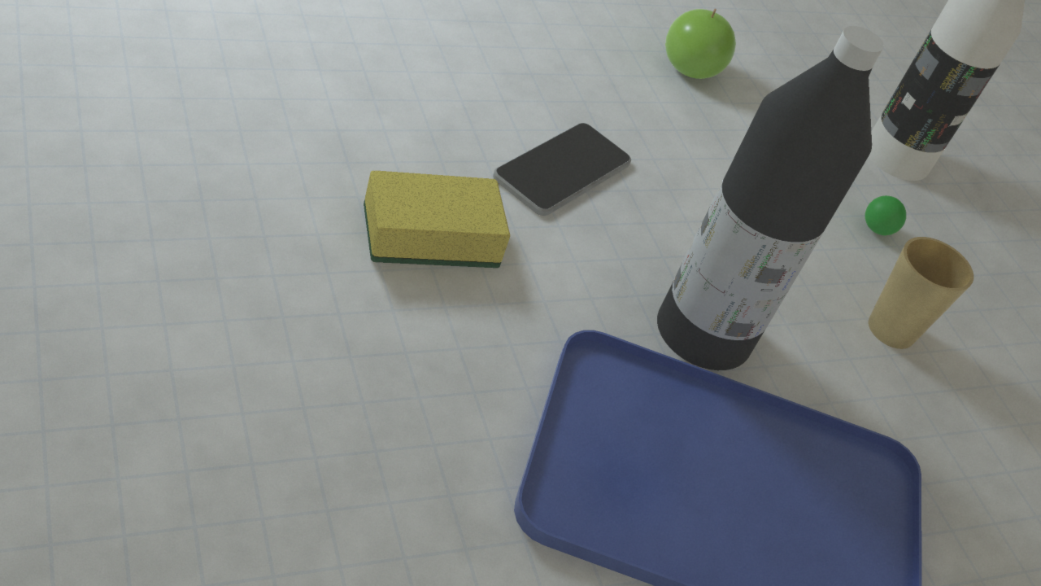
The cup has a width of 0.057 m.
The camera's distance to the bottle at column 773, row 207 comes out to 0.892 m.
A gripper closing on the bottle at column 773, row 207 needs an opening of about 0.085 m.
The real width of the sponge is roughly 0.080 m.
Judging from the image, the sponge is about 0.119 m long.
